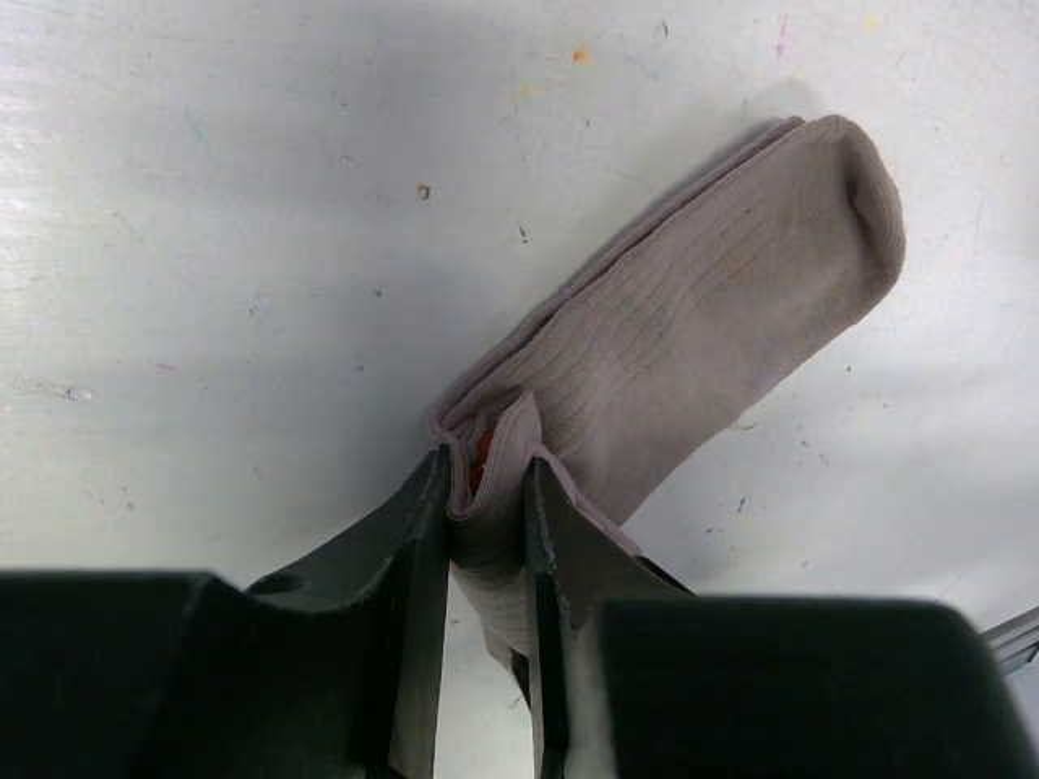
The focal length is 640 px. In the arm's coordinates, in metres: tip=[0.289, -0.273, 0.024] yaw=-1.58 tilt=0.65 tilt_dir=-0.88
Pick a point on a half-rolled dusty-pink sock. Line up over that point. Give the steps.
Half-rolled dusty-pink sock: at (676, 328)
Spot straight below the gripper: (491, 469)
Error right in the picture ≈ 0.061 m
Error up in the picture ≈ 0.022 m
Picture right, in the arm's axes = (cos(yaw), sin(yaw)) = (cos(-1.58), sin(-1.58)) = (-0.009, -1.000)
Picture up, in the arm's axes = (-sin(yaw), cos(yaw)) = (1.000, -0.009)
Move = error right · picture right + error up · picture up = 0.061 · (-0.009, -1.000) + 0.022 · (1.000, -0.009) = (0.021, -0.061) m
Target = tip + move = (0.289, -0.273) + (0.021, -0.061) = (0.310, -0.334) m
Length of the move = √(0.021² + (-0.061)²) = 0.065 m
Lined up to begin with (within 0.02 m)? 0.065 ≥ 0.02, so no
